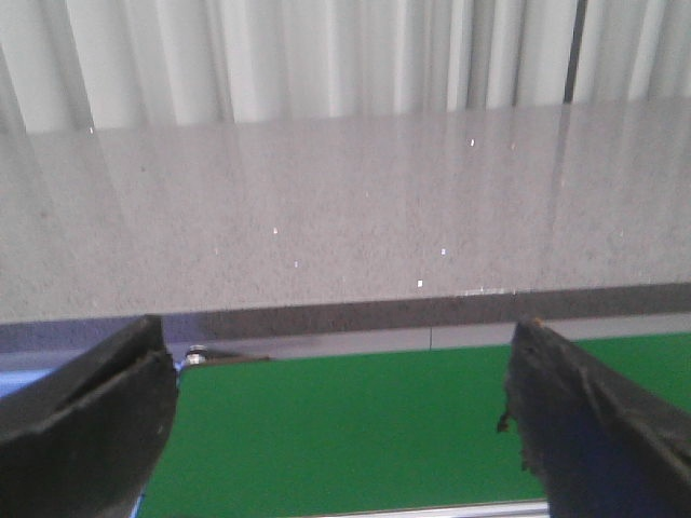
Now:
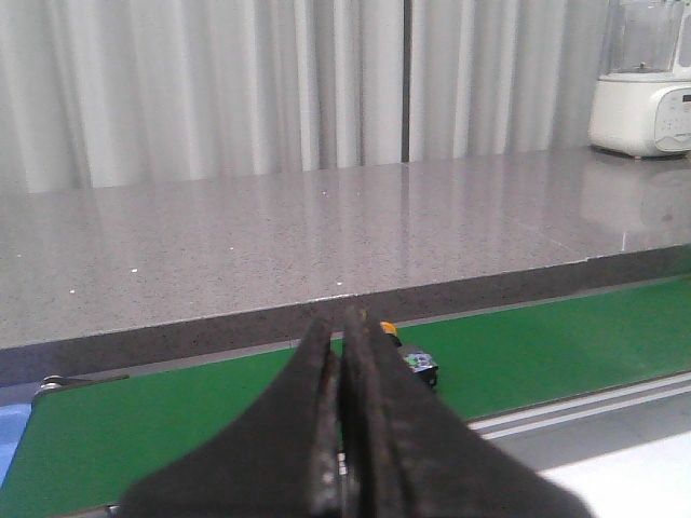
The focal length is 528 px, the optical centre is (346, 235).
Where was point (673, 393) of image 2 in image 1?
out of view
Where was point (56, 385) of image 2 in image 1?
[201, 358]
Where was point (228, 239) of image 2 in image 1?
[367, 198]
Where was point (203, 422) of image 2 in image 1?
[343, 432]
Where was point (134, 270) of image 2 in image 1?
[275, 231]
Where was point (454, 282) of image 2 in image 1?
[636, 287]
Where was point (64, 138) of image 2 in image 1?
[209, 71]
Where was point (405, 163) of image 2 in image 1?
[568, 104]
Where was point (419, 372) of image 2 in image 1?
hidden
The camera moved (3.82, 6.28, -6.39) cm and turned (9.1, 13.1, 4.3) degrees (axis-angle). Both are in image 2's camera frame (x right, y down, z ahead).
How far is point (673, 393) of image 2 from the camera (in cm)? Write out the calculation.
In image 1: out of view, so can't triangulate
Estimated depth ≈ 45.7 cm
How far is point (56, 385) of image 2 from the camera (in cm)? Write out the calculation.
In image 1: (201, 358)
Lens distortion: small
With the camera's turn undone = (201, 358) rotated by (-9.1, -13.1, -4.3) degrees = (62, 486)
Disparity in y = 486 - 385 = 101 px
Pixels from centre = 486 - 235 = 251 px
Depth = (focal length × move down - pixels from centre × move ahead) / disparity = (528 × 6.28 - 251 × (-6.39)) / 101 = (3315.84 - (-1603.89)) / 101 = 4919.73 / 101 = 48.7 cm
